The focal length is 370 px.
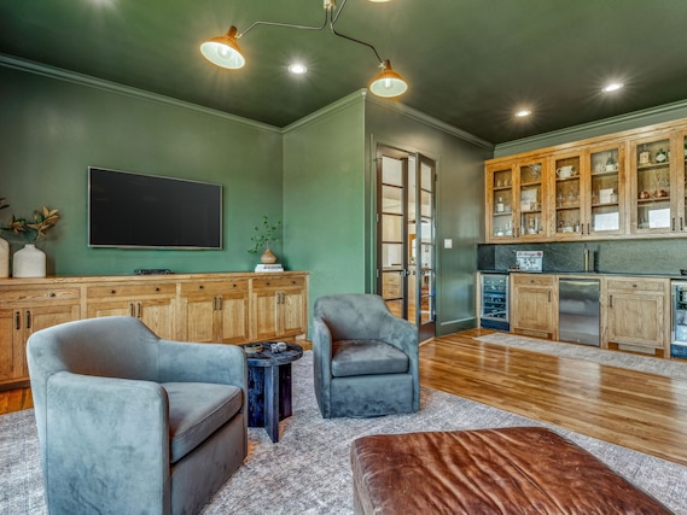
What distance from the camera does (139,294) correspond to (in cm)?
348

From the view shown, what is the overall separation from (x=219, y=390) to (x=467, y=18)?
10.4 ft

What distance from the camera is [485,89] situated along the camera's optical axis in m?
4.15

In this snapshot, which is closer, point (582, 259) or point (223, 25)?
point (223, 25)

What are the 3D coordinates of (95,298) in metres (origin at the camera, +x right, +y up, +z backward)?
(-2.25, -0.37, -3.22)

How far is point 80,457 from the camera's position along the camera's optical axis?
1289mm

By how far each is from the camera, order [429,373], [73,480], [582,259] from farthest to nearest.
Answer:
[582,259], [429,373], [73,480]

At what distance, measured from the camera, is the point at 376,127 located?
14.0 feet

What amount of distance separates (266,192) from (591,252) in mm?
4629

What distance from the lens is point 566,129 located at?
5.47 metres

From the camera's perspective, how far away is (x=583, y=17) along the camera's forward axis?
2926 mm

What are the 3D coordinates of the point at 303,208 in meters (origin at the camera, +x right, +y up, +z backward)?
(-0.55, 0.67, -4.91)

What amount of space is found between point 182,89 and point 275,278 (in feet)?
7.74

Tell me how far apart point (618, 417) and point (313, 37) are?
3.68 m

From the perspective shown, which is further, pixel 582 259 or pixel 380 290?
pixel 582 259

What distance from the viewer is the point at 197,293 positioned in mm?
3851

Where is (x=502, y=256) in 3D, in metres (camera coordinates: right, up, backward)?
(2.59, 0.02, -6.09)

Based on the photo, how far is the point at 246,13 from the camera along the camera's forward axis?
9.03 feet

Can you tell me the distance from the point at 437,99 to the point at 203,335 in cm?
382

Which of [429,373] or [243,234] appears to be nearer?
[429,373]

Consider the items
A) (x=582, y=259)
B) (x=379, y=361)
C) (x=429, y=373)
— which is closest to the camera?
(x=379, y=361)

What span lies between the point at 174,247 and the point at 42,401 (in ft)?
10.1

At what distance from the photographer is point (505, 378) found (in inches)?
133
